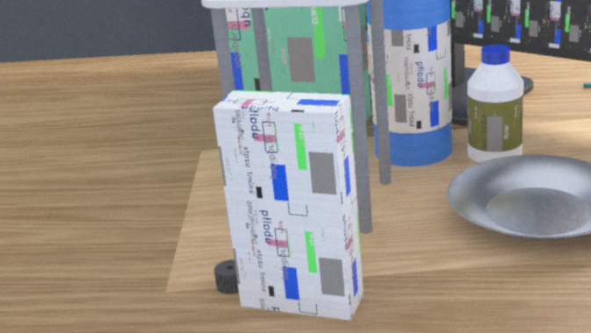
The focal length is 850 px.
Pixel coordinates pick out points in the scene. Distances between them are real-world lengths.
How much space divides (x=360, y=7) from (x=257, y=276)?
435mm

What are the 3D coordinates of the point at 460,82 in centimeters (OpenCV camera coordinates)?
(21.9, -11.1, 112.7)

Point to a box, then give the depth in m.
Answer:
[291, 201], 0.653 m

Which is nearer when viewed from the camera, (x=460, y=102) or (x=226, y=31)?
(x=226, y=31)

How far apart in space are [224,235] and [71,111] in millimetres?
468

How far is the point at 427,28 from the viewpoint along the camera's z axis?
0.87 metres

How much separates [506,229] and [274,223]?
9.53 inches

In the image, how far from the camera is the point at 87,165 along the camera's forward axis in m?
1.02

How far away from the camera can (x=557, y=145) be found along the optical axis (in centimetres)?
94.8

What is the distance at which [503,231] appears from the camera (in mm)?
743

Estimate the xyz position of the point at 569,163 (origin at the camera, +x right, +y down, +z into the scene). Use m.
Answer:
(0.278, -0.003, 0.859)

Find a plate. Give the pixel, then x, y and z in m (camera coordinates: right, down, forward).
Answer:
[540,196], at (0.242, 0.030, 0.835)

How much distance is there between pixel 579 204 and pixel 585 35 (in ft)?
0.80

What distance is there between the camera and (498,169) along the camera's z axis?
869mm

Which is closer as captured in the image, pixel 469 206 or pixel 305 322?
pixel 305 322

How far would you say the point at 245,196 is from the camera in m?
0.67

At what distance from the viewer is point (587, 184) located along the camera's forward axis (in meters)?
0.83

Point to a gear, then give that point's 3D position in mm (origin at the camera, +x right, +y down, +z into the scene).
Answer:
[226,277], at (-59, 95, 729)

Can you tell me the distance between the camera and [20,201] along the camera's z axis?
3.108ft
